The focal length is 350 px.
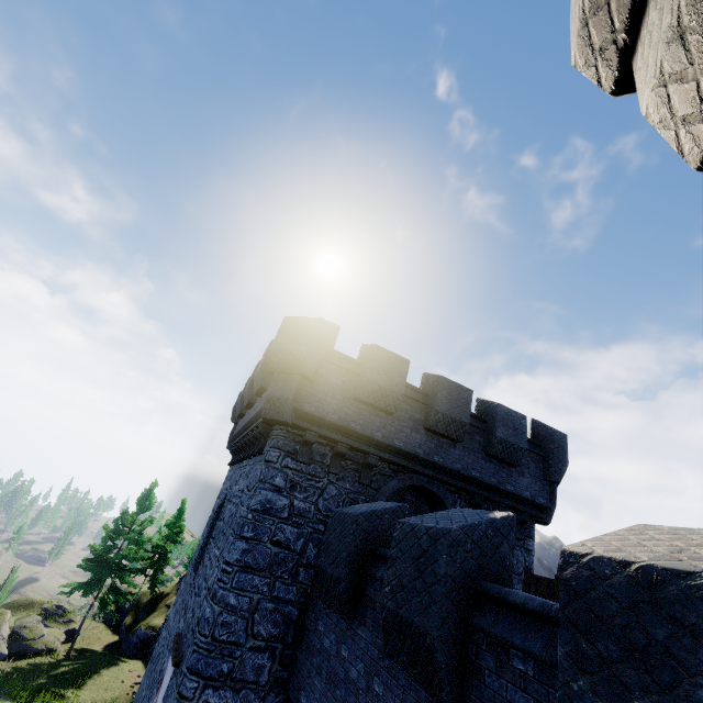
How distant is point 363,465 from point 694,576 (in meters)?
8.48

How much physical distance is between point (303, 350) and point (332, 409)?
74.0 inches

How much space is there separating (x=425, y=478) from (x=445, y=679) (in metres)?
7.15

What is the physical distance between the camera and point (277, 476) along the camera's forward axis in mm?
9430

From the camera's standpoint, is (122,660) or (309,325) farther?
(122,660)

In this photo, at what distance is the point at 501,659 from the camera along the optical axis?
388 centimetres

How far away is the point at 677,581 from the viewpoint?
2.48 meters

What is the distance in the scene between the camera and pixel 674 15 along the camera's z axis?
1826 mm

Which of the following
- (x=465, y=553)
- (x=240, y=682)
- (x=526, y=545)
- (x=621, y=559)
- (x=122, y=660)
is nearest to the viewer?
(x=621, y=559)

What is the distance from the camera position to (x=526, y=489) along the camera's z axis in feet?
39.8

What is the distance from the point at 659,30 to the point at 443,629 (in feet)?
18.8

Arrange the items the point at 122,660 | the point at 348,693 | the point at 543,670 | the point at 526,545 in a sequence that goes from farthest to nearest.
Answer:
the point at 122,660, the point at 526,545, the point at 348,693, the point at 543,670

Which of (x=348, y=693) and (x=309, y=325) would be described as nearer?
(x=348, y=693)

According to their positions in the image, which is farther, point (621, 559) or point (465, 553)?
point (465, 553)

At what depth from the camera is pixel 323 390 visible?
33.7 feet

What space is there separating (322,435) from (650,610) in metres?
7.99

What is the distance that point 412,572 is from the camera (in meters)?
4.97

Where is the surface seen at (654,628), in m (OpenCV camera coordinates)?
(2.14, 1.96, 2.49)

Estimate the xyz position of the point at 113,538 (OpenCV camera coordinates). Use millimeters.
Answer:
(-19842, 15626, 29328)

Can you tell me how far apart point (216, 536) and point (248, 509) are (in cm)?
375

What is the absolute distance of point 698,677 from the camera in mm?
2215

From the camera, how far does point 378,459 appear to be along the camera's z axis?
10734 millimetres

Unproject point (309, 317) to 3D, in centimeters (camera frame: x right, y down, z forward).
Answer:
(-127, -100, 1052)
